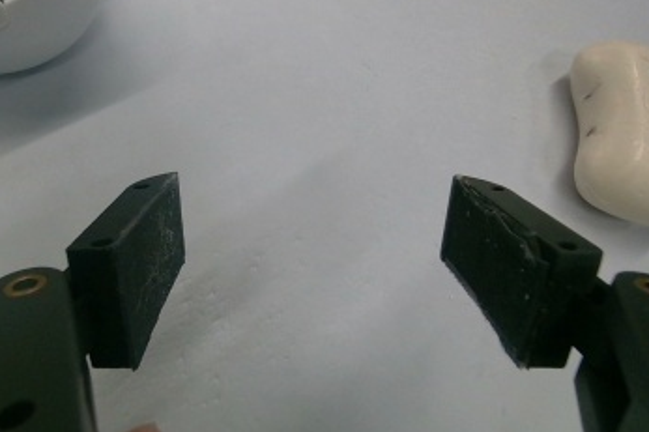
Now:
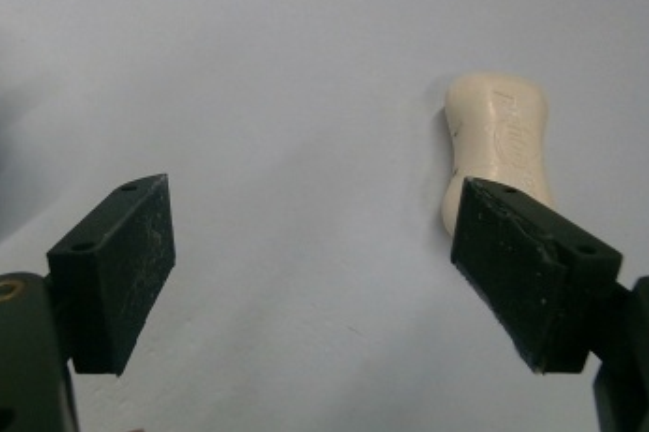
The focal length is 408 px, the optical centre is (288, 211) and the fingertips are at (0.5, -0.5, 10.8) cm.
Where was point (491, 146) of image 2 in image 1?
[639, 105]
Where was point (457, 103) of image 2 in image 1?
[591, 66]
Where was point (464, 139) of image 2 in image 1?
[602, 99]
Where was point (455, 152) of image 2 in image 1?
[580, 116]
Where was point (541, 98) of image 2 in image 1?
out of view
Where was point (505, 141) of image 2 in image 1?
out of view
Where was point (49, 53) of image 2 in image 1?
out of view
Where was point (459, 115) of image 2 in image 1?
[595, 76]
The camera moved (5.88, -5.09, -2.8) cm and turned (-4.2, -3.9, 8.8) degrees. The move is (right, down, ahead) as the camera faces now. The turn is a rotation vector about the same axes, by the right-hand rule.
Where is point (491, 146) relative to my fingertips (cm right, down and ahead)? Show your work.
In image 1: (639, 105)
Lens distortion: small
Without the rotation = (639, 105) rotated by (4.2, 3.9, -8.8) degrees = (676, 4)
Shift in x = 676 - 491 = 185 px
Pixels from centre = 676 - 288 = 388 px
Depth = (focal length × move right - pixels from centre × move ahead) / shift = (408 × 5.88 - 388 × (-2.8)) / 185 = (2399.04 - (-1086.4)) / 185 = 3485.44 / 185 = 18.8 cm
Right of the camera = (x - centre x) × depth / focal length = (491 - 288) × 18.8 / 408 = 9.4 cm
Down from the camera = (y - centre y) × depth / focal length = (146 - 211) × 18.8 / 408 = -3.0 cm
From the fingertips = (right, down, depth) - fingertips = (9.4, -3.0, 18.8) - (0.5, -0.5, 10.8) = (8.9, -2.5, 8.0) cm
Between the fingers? no
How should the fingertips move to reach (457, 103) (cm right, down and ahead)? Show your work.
In image 1: (591, 66)
Lens distortion: small
Without the rotation = (591, 66) rotated by (4.2, 3.9, -8.8) degrees = (617, -29)
Shift in x = 617 - 457 = 160 px
Pixels from centre = 617 - 288 = 329 px
Depth = (focal length × move right - pixels from centre × move ahead) / shift = (408 × 5.88 - 329 × (-2.8)) / 160 = (2399.04 - (-921.2)) / 160 = 3320.24 / 160 = 20.8 cm
Right of the camera = (x - centre x) × depth / focal length = (457 - 288) × 20.8 / 408 = 8.6 cm
Down from the camera = (y - centre y) × depth / focal length = (103 - 211) × 20.8 / 408 = -5.5 cm
From the fingertips = (right, down, depth) - fingertips = (8.6, -5.5, 20.8) - (0.5, -0.5, 10.8) = (8.1, -5.0, 10.0) cm
Between the fingers? no
